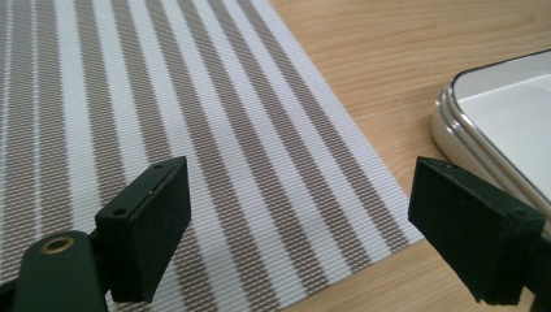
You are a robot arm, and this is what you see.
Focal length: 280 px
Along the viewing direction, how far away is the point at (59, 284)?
Its depth is about 1.9 in.

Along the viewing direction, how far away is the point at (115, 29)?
Its depth is about 7.3 in.

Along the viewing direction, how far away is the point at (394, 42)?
Its depth is about 8.9 in.

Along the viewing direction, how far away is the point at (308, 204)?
Its depth is about 5.4 in.

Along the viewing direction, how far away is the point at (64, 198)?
Its depth is about 4.8 in.

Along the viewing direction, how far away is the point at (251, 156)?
Its depth is about 5.8 in.

